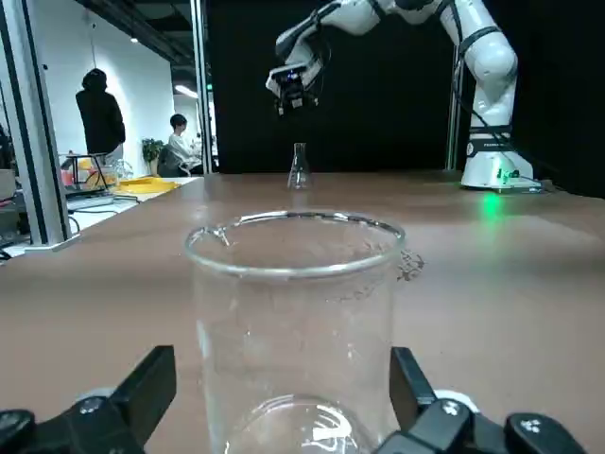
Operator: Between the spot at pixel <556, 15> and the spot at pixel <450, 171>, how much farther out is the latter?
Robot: About 52.9 centimetres.
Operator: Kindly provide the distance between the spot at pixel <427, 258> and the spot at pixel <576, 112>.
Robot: About 87.2 centimetres.
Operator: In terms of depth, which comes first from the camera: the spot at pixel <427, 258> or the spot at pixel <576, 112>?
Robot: The spot at pixel <427, 258>.
